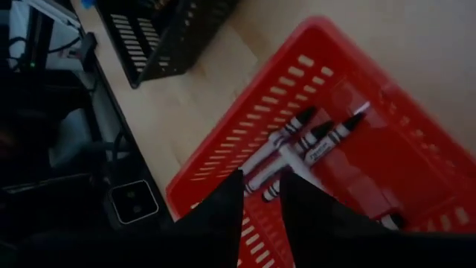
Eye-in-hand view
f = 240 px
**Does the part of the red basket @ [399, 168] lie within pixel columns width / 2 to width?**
Yes

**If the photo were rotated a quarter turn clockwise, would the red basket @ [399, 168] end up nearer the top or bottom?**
Bottom

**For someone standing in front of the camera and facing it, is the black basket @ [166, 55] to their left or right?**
Right

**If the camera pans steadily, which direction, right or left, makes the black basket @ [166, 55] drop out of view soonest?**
Right

